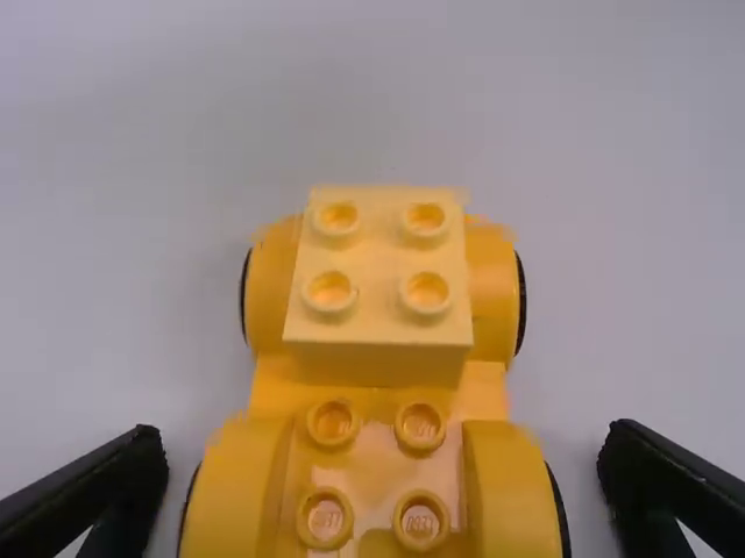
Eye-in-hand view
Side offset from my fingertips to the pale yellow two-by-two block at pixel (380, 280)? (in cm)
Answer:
Left: 0.1 cm
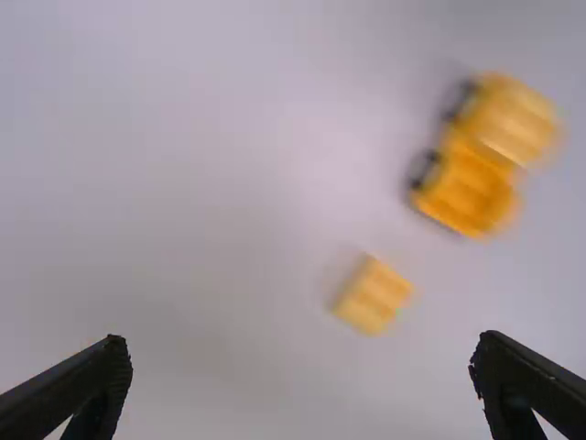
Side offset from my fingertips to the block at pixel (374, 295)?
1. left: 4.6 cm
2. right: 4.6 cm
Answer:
2. right: 4.6 cm
